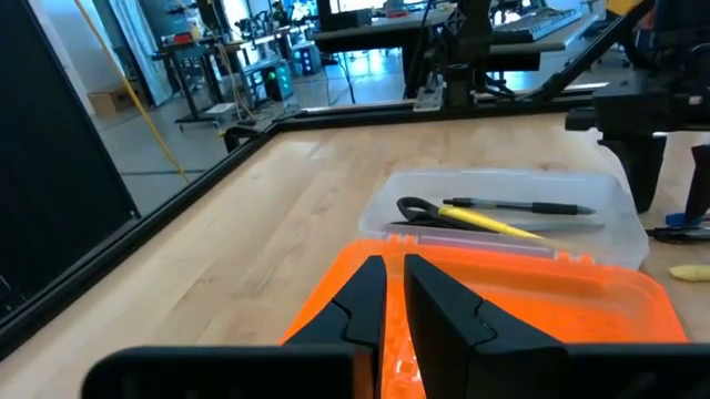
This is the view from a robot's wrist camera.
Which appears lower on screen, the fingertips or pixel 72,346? Pixel 72,346
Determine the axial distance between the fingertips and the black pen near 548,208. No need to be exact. Around 23 cm
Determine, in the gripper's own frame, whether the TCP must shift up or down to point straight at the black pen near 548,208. Down
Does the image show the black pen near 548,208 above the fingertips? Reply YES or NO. YES
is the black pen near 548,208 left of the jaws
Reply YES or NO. NO
